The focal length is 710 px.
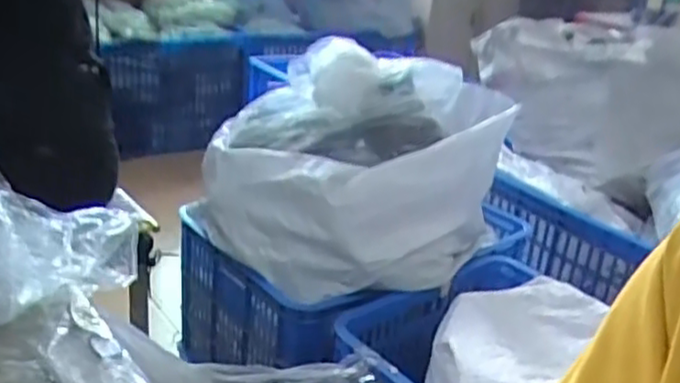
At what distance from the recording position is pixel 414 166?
1072 mm

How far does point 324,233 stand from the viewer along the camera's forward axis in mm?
1050

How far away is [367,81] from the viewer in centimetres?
111.6

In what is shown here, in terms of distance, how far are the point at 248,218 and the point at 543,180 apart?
0.855 m

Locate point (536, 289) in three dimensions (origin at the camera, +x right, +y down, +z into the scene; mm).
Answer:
(303, 152, 1094)

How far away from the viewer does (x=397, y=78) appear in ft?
3.773

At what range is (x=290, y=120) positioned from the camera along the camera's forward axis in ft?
3.816

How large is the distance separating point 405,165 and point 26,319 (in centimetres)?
58.3

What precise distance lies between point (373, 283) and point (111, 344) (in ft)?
1.696

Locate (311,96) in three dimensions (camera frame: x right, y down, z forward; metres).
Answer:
(-0.044, -0.144, 1.080)

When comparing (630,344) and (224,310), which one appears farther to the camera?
(224,310)

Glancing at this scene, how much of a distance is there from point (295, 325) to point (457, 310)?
25.3 centimetres

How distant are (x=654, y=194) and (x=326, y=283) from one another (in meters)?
0.908

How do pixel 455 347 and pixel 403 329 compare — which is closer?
pixel 455 347

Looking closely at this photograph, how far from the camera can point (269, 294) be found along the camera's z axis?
1085 mm

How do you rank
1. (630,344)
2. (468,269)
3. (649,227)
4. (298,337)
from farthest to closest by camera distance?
1. (649,227)
2. (468,269)
3. (298,337)
4. (630,344)

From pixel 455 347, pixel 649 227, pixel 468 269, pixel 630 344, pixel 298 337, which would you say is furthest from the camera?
pixel 649 227

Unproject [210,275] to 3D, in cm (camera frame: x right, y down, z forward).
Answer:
(-22.8, 14.7, 124.8)

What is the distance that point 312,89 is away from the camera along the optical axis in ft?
3.511

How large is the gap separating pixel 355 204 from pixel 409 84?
0.809 ft

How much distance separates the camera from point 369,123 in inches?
45.10

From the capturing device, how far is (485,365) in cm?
73.7

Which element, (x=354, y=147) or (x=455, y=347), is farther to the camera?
(x=354, y=147)
